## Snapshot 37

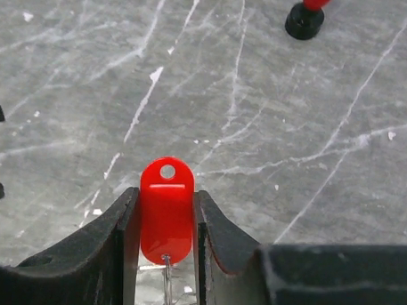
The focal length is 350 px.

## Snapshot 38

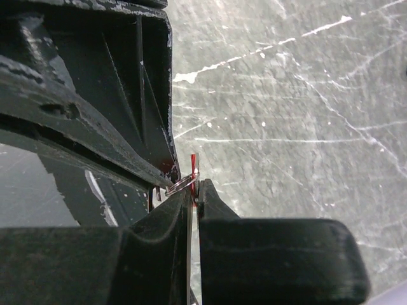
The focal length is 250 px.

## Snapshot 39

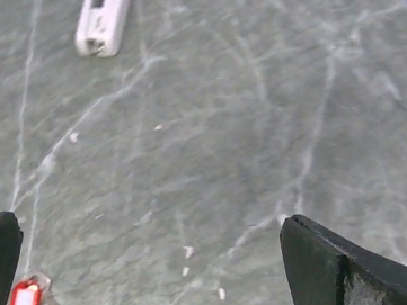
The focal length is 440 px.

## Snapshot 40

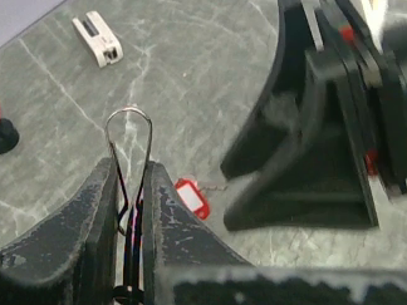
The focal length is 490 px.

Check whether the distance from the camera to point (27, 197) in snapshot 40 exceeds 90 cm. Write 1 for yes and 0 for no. 0
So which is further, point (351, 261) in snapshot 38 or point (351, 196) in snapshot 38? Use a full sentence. Depth comparison of point (351, 261) in snapshot 38 and point (351, 196) in snapshot 38: the farther is point (351, 196) in snapshot 38.
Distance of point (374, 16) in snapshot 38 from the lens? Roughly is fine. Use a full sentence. Relative to the camera, point (374, 16) in snapshot 38 sits at a depth of 44 cm.
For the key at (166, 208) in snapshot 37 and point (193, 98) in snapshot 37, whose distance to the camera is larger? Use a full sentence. For the key at (166, 208) in snapshot 37 versus point (193, 98) in snapshot 37, the deeper object is point (193, 98) in snapshot 37.
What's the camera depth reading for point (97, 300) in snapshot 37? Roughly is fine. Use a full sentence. The photo places point (97, 300) in snapshot 37 at a depth of 7 cm.
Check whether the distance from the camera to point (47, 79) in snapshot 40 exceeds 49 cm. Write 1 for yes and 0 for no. 1
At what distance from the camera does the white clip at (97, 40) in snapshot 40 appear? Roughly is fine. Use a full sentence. The range from the camera to the white clip at (97, 40) in snapshot 40 is 63 cm.
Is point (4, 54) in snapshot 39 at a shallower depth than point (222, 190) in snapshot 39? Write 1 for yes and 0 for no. 0
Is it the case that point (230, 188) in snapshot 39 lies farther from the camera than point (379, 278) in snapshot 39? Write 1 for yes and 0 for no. 1
